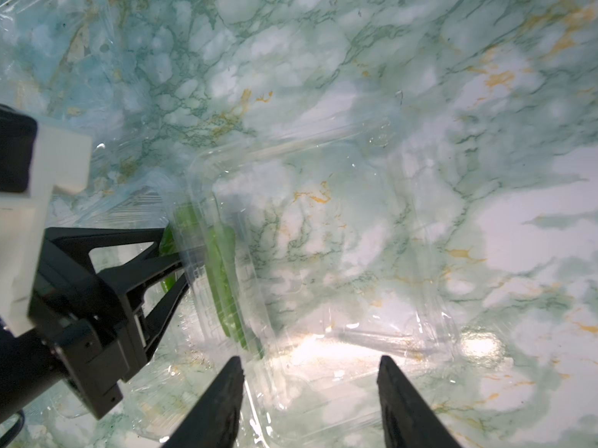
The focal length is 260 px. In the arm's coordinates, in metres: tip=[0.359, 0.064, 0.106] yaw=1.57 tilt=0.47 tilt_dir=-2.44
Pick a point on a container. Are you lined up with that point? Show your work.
Container: pixel (313, 285)
Where the gripper would land: (342, 287)
Offset right in the picture ≈ -0.022 m
Offset up in the picture ≈ -0.001 m
Picture right, in the arm's axes = (cos(yaw), sin(yaw)) = (cos(1.57), sin(1.57)) = (0.001, 1.000)
Picture up, in the arm's axes = (-sin(yaw), cos(yaw)) = (-1.000, 0.001)
Move = offset right × picture right + offset up × picture up = -0.022 × (0.001, 1.000) + (-0.001) × (-1.000, 0.001) = (0.001, -0.022) m
New position = tip + move = (0.359, 0.064) + (0.001, -0.022) = (0.360, 0.042) m
Distance to move = √(0.001² + (-0.022)²) = 0.022 m
Lined up (within 0.02 m)? 0.022 ≥ 0.02, so no
